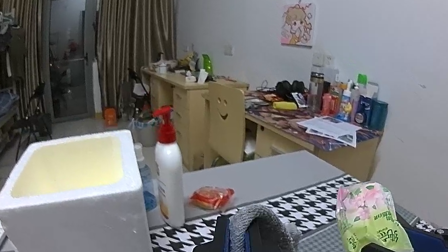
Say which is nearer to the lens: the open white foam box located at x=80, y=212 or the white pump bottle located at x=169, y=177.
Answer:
the open white foam box
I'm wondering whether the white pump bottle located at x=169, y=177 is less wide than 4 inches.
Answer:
yes
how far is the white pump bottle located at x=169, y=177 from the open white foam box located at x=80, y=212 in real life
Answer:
approximately 6.8 inches
